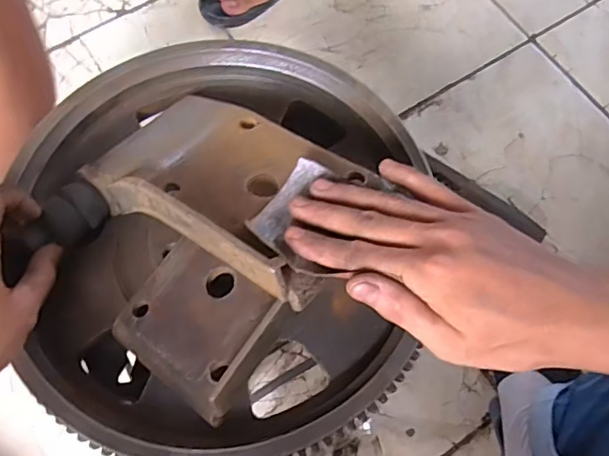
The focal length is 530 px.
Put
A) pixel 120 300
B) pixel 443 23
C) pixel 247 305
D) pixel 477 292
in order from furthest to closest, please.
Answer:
1. pixel 443 23
2. pixel 120 300
3. pixel 247 305
4. pixel 477 292

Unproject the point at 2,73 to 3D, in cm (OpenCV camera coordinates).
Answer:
(-22.7, -11.6, 40.1)

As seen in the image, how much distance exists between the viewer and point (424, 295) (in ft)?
0.889

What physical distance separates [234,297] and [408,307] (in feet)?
0.400

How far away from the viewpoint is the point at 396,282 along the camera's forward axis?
0.275m

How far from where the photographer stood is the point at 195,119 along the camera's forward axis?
1.270 feet

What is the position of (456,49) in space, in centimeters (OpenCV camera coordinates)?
(24.2, -28.4, 84.7)

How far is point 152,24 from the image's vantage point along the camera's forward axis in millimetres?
852

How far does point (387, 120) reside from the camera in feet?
1.319

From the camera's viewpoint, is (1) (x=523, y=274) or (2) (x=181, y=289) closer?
(1) (x=523, y=274)

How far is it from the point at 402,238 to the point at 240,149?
13.6cm

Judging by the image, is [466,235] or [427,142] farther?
[427,142]

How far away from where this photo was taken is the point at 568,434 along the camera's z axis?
0.493 m

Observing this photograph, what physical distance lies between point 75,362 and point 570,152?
719 mm

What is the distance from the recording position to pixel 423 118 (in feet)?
2.672

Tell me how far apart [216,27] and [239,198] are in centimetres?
59.6

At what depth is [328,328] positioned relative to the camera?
1.208ft

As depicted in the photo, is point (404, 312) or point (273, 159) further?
point (273, 159)

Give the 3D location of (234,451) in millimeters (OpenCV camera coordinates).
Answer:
(-42, 134, 320)

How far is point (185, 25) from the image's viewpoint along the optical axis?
0.843m

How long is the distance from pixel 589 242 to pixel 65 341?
0.682m

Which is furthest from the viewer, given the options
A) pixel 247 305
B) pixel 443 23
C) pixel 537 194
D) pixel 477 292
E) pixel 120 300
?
pixel 443 23

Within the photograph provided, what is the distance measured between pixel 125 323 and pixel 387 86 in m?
0.601
